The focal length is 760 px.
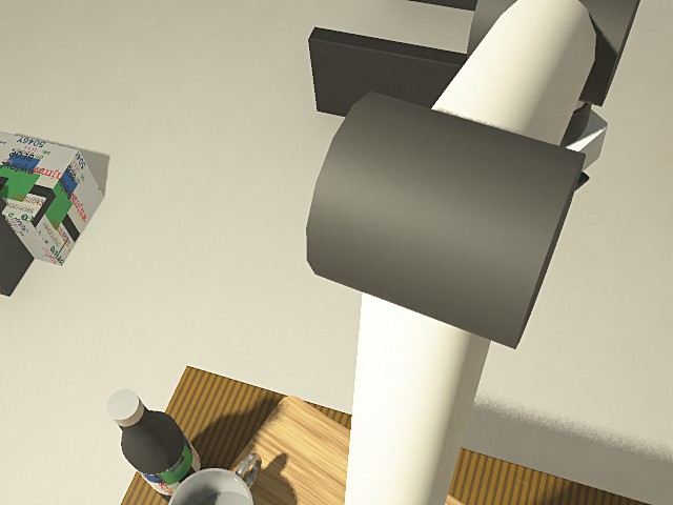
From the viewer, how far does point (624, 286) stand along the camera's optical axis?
1.903 meters

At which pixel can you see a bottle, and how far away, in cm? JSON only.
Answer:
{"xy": [153, 443], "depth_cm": 74.0}

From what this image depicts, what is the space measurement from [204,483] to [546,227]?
0.653 metres

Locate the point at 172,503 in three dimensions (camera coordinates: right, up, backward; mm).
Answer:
(-172, -264, -795)

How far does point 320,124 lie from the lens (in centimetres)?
227.2

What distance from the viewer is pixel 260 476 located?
883 millimetres

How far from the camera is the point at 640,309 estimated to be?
186.5cm

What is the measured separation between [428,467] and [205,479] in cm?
46.5

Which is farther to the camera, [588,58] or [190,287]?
[190,287]

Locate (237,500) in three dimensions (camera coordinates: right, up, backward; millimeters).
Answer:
(-114, -283, -865)

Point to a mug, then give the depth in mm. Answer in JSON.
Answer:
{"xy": [219, 485], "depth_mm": 851}

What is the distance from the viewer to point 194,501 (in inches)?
33.44

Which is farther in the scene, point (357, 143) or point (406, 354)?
point (406, 354)

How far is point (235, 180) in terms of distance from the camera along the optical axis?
2.176 meters

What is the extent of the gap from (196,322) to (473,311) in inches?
66.46

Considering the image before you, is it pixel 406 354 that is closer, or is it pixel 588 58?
pixel 406 354

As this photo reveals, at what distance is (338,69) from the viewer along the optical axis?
2122mm

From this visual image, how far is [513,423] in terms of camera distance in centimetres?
172.9

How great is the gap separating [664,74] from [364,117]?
2.262 m
